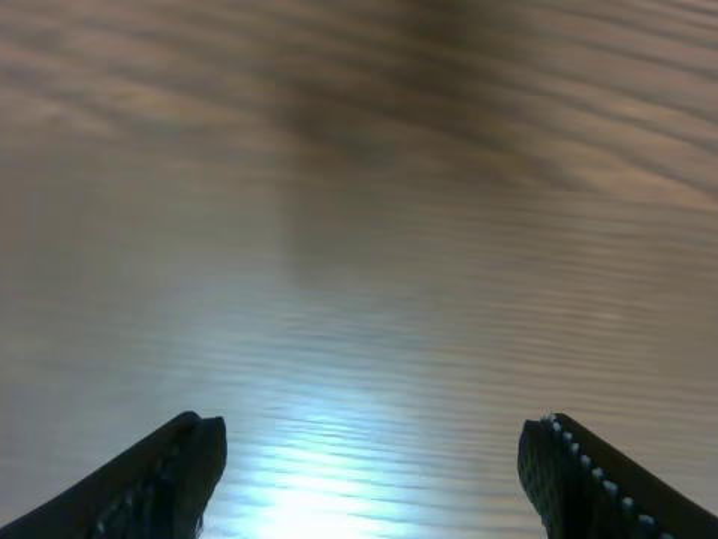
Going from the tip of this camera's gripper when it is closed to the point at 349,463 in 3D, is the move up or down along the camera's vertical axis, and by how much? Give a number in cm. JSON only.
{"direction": "down", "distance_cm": 5.0}

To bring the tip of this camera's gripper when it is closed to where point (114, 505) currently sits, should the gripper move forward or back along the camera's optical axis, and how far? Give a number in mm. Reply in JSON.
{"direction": "back", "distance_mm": 30}

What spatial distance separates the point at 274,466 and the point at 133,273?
0.325ft

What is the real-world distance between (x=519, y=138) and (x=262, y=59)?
111 millimetres

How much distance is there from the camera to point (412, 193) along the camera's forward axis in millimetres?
203

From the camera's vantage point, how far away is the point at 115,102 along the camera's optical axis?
0.192m

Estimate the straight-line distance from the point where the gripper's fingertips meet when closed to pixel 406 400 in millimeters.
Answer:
118

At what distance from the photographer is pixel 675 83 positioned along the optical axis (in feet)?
0.683

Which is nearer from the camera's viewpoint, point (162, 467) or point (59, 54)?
point (162, 467)

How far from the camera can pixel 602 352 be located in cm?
21.5

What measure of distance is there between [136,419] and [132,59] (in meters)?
0.144

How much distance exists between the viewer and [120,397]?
0.659 ft

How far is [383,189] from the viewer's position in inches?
7.97

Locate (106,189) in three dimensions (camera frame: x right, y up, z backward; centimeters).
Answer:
(-10.0, 3.2, -19.5)

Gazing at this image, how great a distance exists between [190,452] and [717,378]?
23.9cm

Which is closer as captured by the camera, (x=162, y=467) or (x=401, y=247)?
(x=162, y=467)

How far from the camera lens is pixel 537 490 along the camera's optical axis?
0.317 ft

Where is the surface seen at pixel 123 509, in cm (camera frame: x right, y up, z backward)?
(-3.3, -3.3, -6.8)

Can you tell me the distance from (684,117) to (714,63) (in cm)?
2.7

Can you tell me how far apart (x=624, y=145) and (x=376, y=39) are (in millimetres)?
117

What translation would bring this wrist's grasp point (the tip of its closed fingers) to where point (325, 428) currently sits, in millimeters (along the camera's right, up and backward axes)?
(-17, -34, -113)

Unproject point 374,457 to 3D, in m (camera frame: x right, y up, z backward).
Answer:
(0.007, -0.082, -0.211)

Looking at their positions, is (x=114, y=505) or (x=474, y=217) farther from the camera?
(x=474, y=217)

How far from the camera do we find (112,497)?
65 millimetres

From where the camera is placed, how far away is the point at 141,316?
0.654 feet
